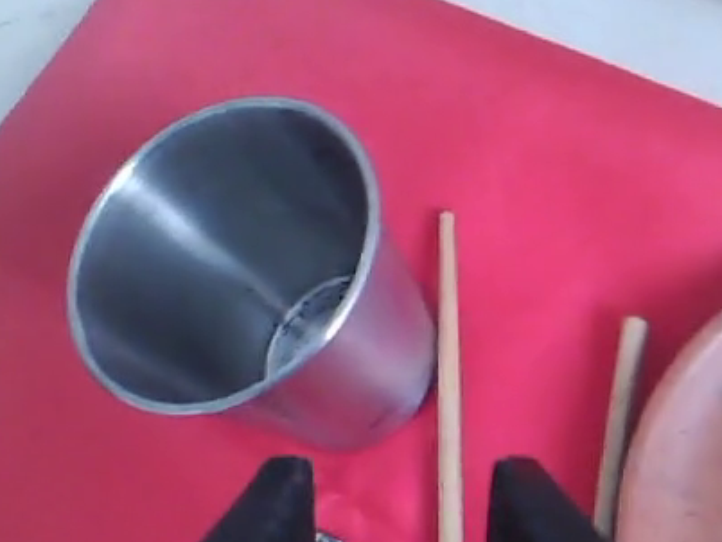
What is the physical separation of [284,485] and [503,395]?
0.143 meters

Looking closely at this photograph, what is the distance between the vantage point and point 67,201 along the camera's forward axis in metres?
0.328

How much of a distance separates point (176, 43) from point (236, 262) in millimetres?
124

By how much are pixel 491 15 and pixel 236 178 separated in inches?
4.62

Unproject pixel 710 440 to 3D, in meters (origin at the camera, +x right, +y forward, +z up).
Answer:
(0.082, 0.207, -0.040)

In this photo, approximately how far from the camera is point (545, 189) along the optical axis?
10.16 inches

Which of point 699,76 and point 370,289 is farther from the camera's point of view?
point 699,76

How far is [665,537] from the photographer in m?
0.202

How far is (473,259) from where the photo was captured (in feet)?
0.848

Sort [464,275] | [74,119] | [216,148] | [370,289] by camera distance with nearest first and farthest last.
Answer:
1. [370,289]
2. [216,148]
3. [464,275]
4. [74,119]

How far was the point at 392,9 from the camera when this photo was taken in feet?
1.003

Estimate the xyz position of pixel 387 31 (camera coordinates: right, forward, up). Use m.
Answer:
(0.009, 0.303, 0.082)

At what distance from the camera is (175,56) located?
0.335m

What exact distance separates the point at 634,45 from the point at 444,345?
0.367 feet

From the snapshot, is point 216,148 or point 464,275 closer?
point 216,148

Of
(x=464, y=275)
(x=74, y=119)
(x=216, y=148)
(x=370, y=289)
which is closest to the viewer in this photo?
(x=370, y=289)

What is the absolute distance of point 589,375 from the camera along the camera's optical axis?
0.232m

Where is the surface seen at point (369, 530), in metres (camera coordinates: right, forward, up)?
(0.002, 0.241, -0.071)

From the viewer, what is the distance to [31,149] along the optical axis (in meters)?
0.339

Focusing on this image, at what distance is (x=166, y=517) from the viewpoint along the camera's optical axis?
10.51 inches

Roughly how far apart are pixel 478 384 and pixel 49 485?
0.470 ft

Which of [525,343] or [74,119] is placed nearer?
[525,343]

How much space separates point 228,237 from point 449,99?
8.8 centimetres
